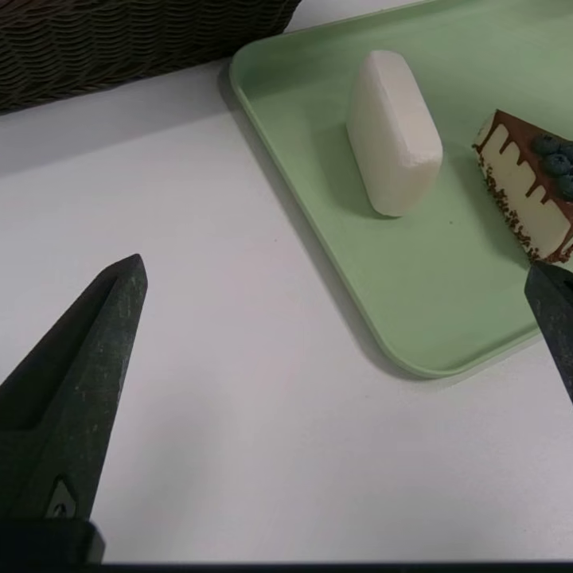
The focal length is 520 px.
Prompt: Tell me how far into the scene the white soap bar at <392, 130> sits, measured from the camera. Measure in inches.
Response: 11.0 inches

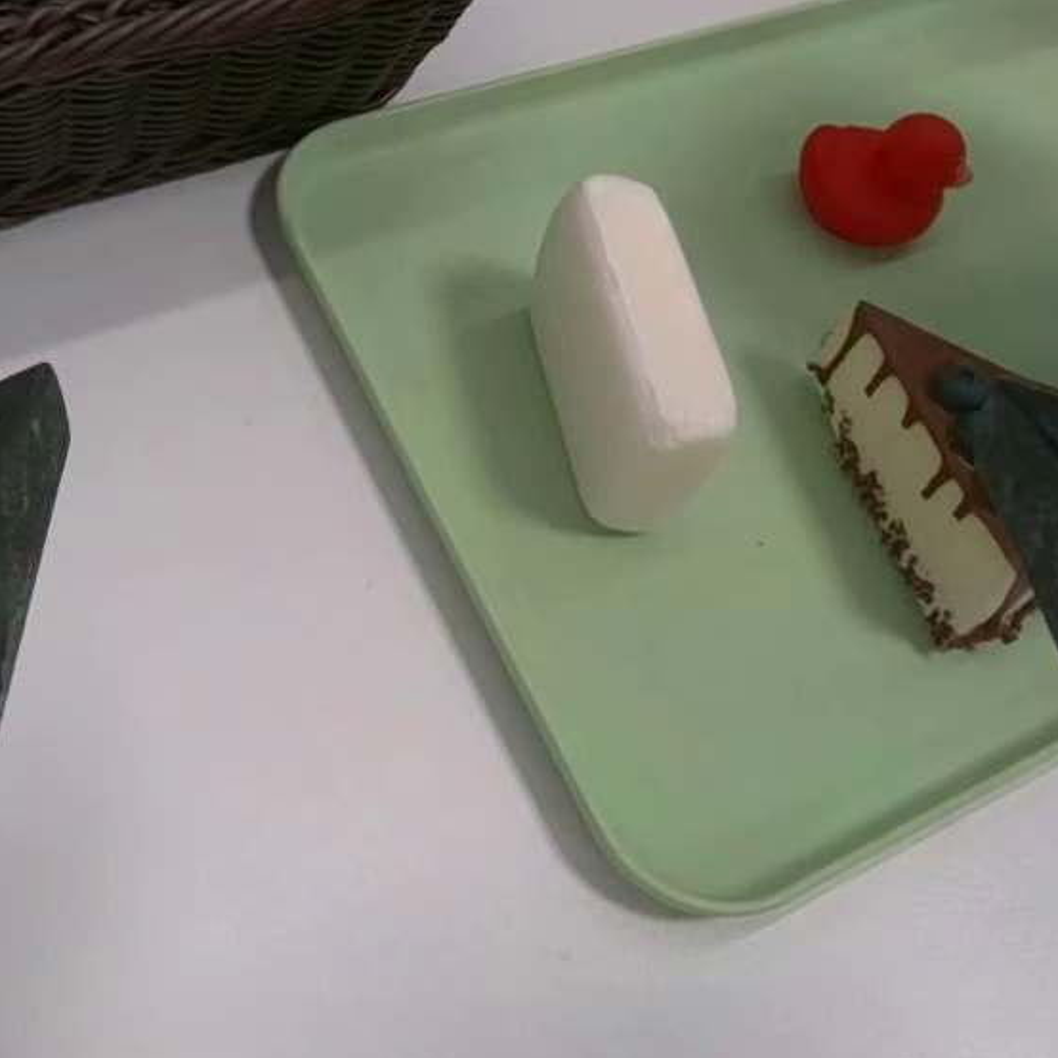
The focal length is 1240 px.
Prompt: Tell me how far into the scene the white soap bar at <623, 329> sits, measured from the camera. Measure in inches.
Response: 12.4 inches

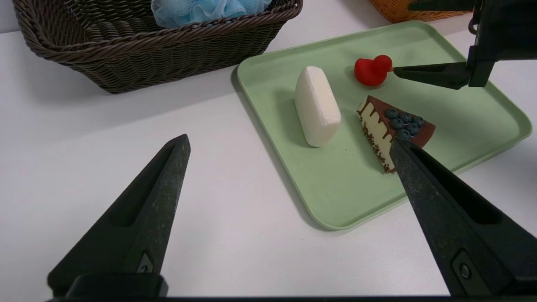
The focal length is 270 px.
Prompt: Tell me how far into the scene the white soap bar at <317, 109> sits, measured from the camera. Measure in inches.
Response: 11.8 inches

